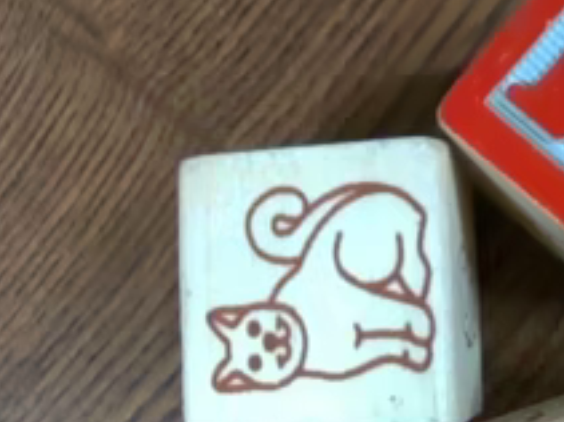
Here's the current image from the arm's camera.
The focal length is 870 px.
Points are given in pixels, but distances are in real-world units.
Euclidean the spot at pixel column 346, row 247–the spot at pixel column 244, row 420: 2.1cm
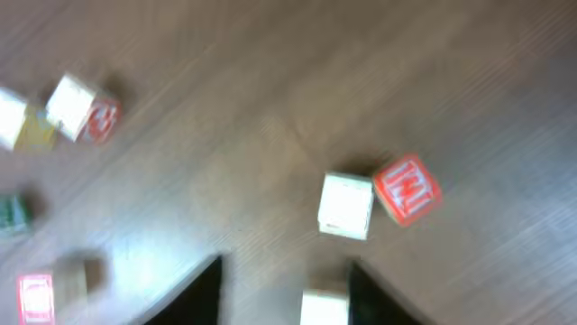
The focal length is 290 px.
Euclidean the spot at pixel column 113, row 46–the spot at pixel column 156, row 264: 18.1cm
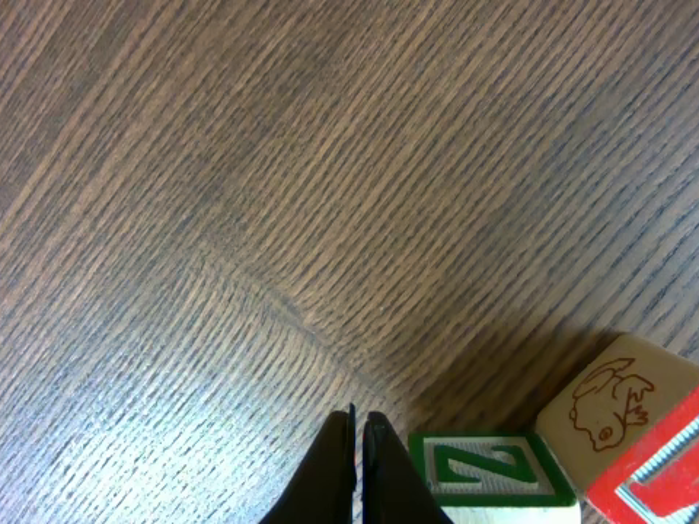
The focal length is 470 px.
Euclidean the spot at pixel column 188, row 61–the spot at pixel column 114, row 96: 2.0cm
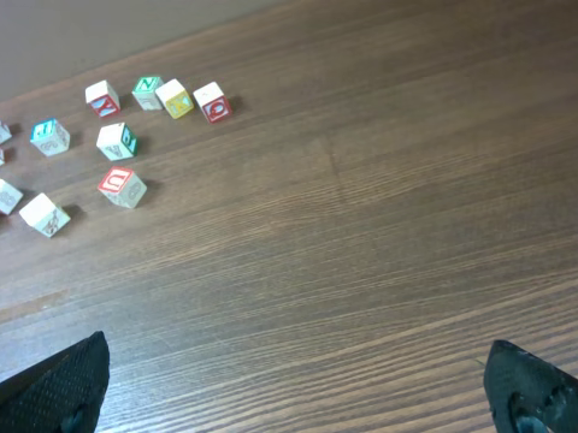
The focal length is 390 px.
Euclidean the spot at pixel column 449, row 63–the spot at pixel column 402, row 405: 36.2cm
